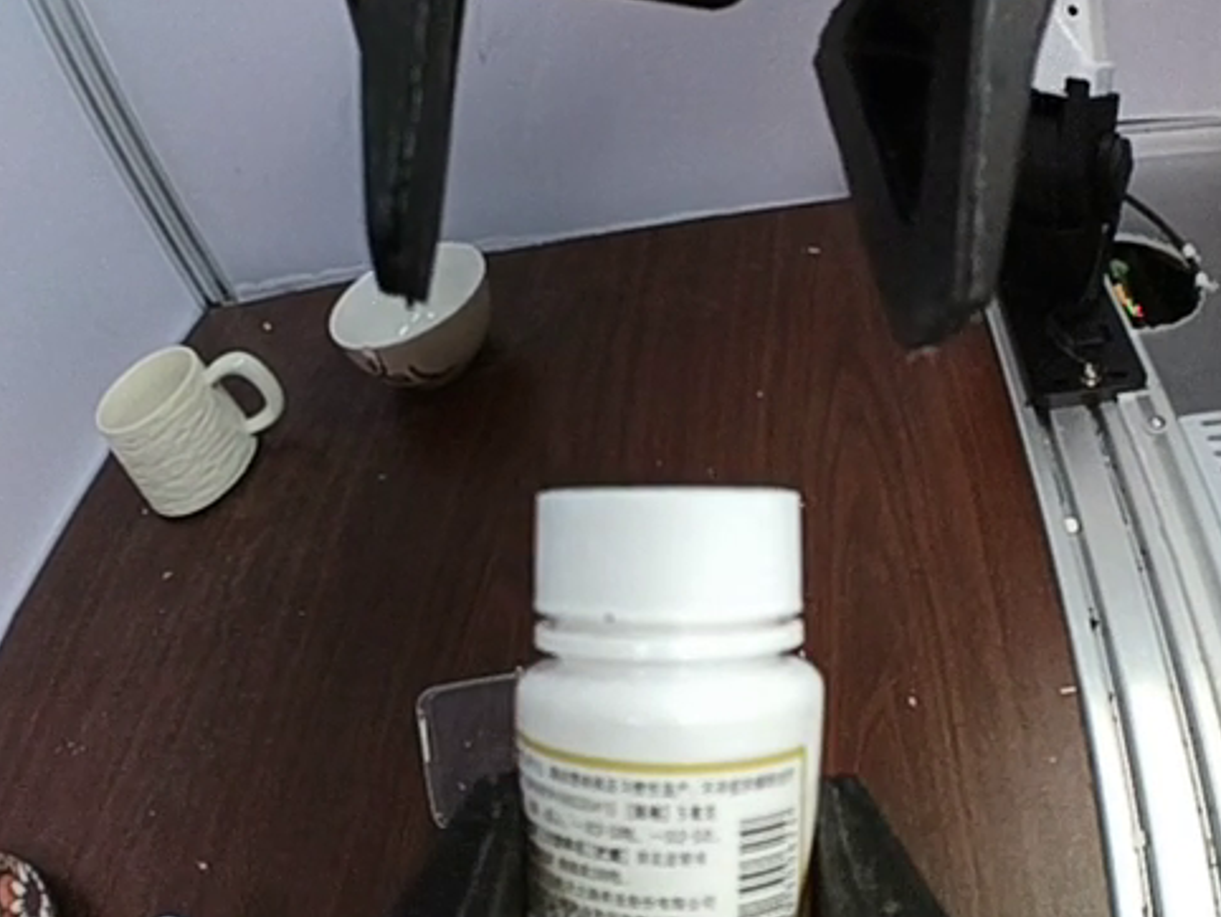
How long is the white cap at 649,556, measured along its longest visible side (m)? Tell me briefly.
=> From one end to the other, the white cap at 649,556 is roughly 0.026 meters.
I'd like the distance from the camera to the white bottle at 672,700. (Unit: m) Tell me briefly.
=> Seen from the camera, the white bottle at 672,700 lies at a depth of 0.074 meters.
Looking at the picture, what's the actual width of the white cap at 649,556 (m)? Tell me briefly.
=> The physical width of the white cap at 649,556 comes out to 0.013 meters.
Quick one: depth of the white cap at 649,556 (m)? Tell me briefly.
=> The depth of the white cap at 649,556 is 0.078 meters.
